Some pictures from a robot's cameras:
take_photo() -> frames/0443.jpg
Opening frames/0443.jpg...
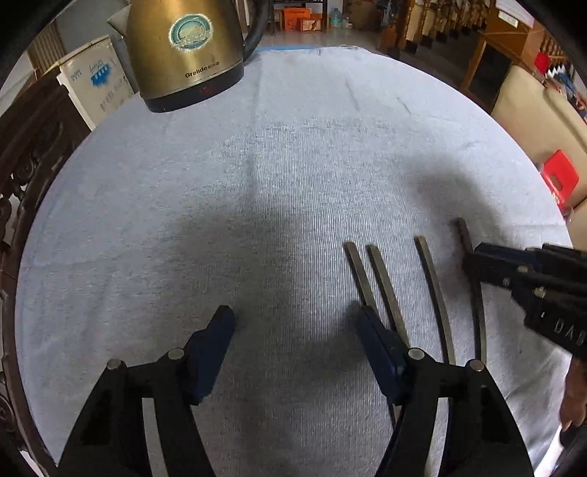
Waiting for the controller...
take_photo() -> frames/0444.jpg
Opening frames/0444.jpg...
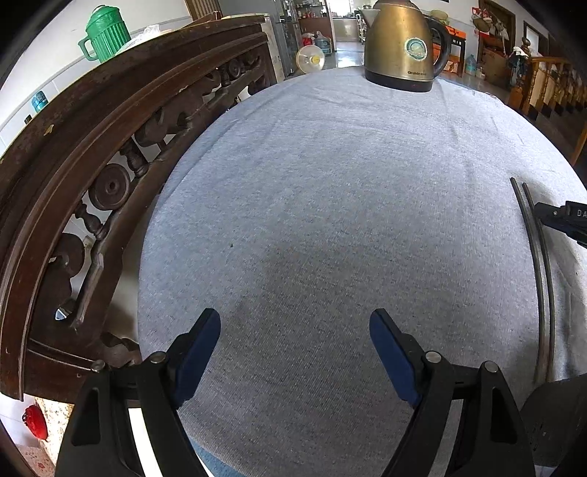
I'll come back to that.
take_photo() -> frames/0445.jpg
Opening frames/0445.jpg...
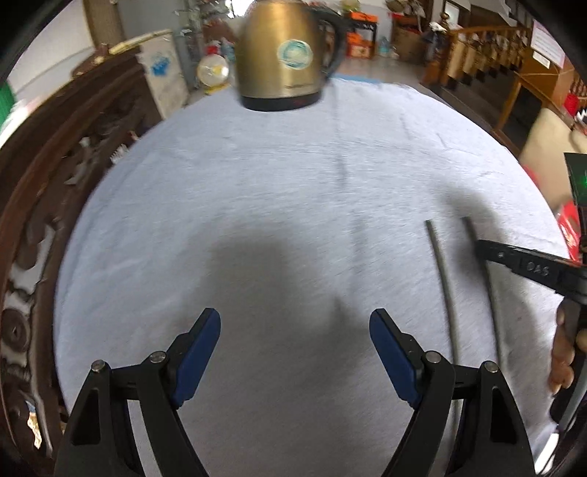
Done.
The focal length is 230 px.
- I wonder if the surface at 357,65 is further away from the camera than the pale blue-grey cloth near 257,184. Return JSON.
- {"result": true}
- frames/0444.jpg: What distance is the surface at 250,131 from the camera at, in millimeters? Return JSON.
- {"result_mm": 294}
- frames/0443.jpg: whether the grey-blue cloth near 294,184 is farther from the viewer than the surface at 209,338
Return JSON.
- {"result": true}
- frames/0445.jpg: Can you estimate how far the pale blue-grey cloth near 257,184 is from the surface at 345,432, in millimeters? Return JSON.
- {"result_mm": 239}
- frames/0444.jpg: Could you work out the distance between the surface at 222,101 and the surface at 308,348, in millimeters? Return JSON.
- {"result_mm": 487}
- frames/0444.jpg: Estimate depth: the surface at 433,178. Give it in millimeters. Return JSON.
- {"result_mm": 194}
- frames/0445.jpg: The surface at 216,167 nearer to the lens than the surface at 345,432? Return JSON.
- {"result": false}
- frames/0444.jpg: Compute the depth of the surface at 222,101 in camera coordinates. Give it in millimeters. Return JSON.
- {"result_mm": 387}
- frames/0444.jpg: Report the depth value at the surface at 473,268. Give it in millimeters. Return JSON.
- {"result_mm": 142}
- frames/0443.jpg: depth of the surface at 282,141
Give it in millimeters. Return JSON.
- {"result_mm": 179}
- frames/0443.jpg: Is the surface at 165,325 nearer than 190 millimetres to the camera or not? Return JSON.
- {"result": true}
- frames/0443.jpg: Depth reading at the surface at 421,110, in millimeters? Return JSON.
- {"result_mm": 209}
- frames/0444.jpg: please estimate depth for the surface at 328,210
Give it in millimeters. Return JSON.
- {"result_mm": 194}
